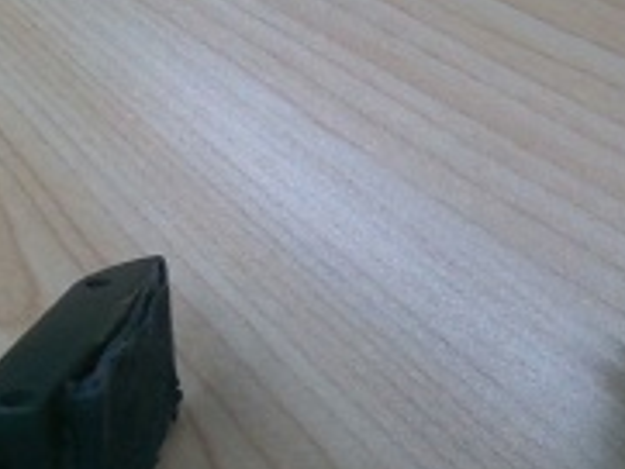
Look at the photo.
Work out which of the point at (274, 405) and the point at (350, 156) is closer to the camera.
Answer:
The point at (274, 405)
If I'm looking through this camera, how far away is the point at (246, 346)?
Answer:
Roughly 110 millimeters
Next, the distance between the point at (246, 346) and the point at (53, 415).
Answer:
Roughly 49 millimeters
